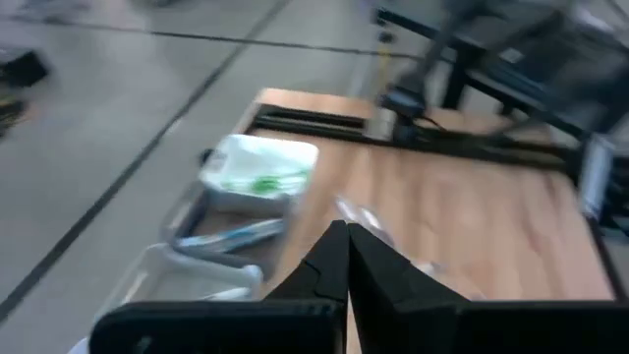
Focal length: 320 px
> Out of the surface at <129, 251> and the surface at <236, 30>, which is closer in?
the surface at <129, 251>
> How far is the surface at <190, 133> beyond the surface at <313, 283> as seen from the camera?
2.06 meters
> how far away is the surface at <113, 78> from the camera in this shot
2.64 meters
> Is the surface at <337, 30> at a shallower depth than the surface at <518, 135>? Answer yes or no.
no
